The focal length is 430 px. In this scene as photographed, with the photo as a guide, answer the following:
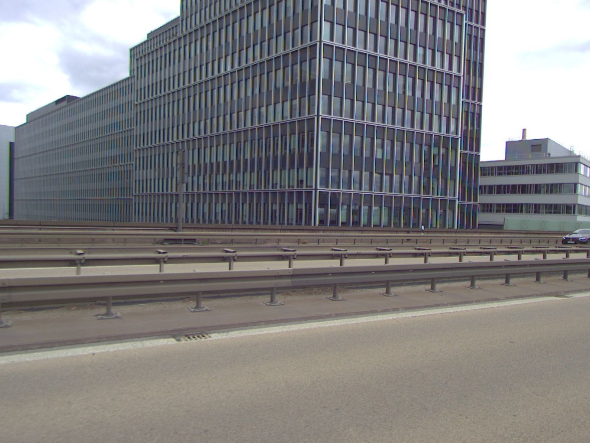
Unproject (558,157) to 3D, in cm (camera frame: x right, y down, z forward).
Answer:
(4937, -1144, 7912)

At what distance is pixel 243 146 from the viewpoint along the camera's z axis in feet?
200

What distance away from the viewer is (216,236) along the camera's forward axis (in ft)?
75.6

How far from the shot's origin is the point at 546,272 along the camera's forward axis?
12456mm

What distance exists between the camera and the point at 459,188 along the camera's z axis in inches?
2918

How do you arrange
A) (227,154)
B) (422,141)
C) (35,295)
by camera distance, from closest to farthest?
(35,295) → (422,141) → (227,154)

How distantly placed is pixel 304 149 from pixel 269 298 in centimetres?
4576

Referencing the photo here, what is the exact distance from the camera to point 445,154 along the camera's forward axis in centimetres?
6021

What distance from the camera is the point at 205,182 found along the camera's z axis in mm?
66376

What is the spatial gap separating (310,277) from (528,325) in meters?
3.51

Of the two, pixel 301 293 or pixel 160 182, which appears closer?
pixel 301 293

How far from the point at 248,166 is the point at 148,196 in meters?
28.9

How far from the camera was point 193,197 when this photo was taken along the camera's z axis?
225ft

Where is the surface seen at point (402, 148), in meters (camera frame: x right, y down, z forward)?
(14.30, -9.40, 56.62)

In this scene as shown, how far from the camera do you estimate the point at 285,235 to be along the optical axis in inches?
993

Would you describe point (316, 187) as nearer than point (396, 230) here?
No

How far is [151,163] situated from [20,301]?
76.8 meters

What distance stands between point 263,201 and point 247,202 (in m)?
3.11

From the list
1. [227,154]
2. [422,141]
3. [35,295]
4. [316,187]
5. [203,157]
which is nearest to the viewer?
[35,295]

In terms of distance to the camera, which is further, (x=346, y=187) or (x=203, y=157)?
(x=203, y=157)

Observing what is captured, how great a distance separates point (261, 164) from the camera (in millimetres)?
57480

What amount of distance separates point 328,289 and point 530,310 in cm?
374

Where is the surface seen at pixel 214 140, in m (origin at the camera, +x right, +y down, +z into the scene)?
(-12.27, -11.80, 65.33)
